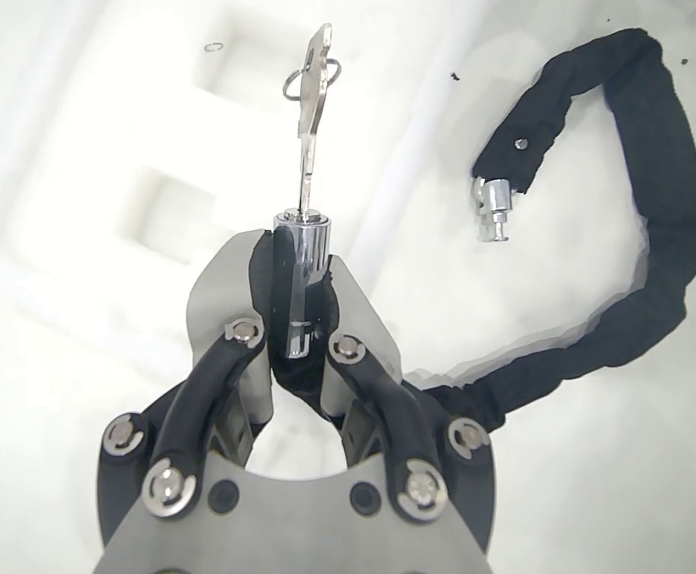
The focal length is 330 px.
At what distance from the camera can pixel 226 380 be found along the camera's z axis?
0.073 m

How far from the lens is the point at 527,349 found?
8.49 inches

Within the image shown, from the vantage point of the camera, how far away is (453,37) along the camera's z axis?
0.518 feet

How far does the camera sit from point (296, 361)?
11.4cm

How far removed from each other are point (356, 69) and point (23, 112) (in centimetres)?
16.9

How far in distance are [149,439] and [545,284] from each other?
0.727 ft

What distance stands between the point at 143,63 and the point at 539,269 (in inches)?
9.88

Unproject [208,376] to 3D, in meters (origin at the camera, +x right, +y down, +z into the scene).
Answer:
(-0.031, 0.020, 0.071)

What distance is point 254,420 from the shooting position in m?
0.092

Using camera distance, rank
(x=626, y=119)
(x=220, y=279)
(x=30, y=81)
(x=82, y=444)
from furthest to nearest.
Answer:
(x=626, y=119)
(x=82, y=444)
(x=30, y=81)
(x=220, y=279)

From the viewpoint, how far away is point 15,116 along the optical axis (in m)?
0.130

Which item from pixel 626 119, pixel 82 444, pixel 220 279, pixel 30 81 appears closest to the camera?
pixel 220 279

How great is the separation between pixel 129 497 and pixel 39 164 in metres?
0.171

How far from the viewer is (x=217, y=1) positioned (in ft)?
0.497

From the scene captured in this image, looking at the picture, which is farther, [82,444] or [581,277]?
[581,277]

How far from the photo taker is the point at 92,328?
0.147 metres

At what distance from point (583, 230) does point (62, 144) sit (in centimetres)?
30.0

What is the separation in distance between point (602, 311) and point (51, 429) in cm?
34.5

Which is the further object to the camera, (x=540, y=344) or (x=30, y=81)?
(x=540, y=344)

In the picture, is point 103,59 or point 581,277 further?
point 581,277

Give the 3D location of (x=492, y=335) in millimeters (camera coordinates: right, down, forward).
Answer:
(85, 29, 212)

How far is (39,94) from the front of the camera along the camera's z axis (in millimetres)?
132

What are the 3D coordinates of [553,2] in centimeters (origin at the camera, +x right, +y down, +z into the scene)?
(13.8, -18.7, 21.3)
